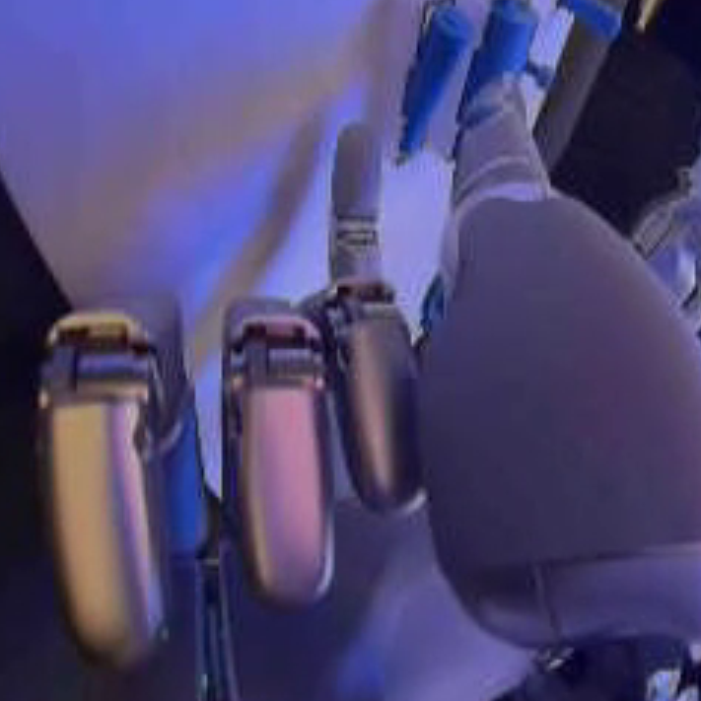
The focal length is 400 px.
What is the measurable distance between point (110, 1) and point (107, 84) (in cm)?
1.4

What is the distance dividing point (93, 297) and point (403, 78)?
4.54 inches

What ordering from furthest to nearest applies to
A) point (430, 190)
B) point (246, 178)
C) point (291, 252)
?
point (430, 190) > point (291, 252) > point (246, 178)

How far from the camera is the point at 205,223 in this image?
0.109 metres

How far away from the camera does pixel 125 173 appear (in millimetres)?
82

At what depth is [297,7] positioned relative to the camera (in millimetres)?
87

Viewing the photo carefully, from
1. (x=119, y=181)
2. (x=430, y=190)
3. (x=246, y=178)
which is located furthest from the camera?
(x=430, y=190)

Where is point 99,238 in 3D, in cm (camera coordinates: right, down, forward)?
(-6.2, -1.9, 8.6)

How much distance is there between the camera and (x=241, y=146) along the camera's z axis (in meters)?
0.103

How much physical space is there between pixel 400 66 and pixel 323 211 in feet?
0.172

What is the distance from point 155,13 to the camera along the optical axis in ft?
0.214

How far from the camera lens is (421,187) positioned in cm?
20.6

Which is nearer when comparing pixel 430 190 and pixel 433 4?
pixel 433 4

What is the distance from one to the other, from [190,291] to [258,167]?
0.037 metres

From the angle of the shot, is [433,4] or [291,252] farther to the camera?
[291,252]

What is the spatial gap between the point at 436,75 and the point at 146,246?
9.9 cm

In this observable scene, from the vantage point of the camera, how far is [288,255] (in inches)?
5.86

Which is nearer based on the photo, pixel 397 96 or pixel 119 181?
pixel 119 181

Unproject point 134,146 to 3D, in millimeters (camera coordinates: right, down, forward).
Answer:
(-51, -35, 80)

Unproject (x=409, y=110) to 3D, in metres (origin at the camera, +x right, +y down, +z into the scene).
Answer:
(0.020, -0.070, 0.132)

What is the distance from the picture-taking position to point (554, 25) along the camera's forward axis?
0.718ft

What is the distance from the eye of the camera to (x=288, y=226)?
0.139 meters

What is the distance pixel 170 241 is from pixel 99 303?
0.024 metres
